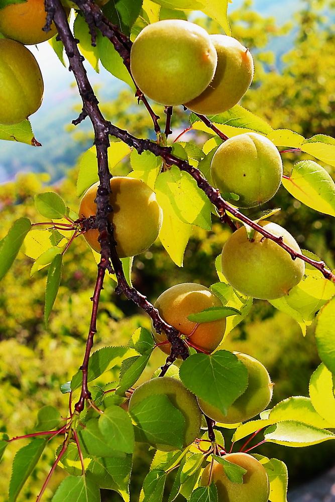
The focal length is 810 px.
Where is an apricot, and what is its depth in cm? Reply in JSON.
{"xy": [173, 61], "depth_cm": 41.2}
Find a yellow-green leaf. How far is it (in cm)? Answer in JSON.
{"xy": [92, 164], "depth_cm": 50.1}
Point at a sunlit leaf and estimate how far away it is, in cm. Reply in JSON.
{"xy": [52, 284], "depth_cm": 43.5}
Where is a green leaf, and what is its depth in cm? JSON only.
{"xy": [173, 230], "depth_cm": 50.1}
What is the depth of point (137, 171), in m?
0.49
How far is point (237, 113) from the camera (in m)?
0.49
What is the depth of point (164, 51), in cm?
41.2
